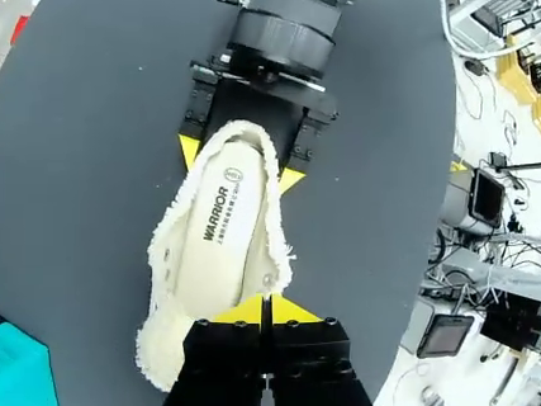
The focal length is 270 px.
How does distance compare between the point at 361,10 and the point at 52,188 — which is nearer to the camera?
the point at 52,188

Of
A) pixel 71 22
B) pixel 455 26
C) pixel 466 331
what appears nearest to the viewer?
pixel 71 22

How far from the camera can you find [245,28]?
0.137 metres

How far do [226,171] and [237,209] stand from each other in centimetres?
3.7

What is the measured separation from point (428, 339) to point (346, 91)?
96.7 cm

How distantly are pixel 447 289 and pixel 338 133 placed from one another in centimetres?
109.3

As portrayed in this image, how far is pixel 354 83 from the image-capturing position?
11.34 inches

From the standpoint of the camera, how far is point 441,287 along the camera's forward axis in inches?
38.24

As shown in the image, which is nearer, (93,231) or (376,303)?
(93,231)

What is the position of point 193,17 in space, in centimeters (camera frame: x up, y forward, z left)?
(22.4, 25.8, 9.3)

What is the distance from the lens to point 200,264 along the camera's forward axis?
0.807ft

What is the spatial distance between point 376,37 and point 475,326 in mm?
1217

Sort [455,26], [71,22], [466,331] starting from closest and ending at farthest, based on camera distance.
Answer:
[71,22] < [466,331] < [455,26]

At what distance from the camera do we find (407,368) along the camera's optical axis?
117.2 cm

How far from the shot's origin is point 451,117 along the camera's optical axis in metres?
0.315

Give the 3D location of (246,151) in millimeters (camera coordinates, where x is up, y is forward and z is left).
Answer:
(47, 243, 22)

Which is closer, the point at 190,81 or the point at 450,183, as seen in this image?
the point at 190,81

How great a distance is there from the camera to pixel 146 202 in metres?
0.254

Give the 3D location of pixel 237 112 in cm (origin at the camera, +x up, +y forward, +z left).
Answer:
(9.4, 26.7, 3.4)

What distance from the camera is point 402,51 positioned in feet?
0.987

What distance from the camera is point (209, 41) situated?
0.262m

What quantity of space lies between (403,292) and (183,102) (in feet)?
1.139

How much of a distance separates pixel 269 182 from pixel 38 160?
28.1 cm
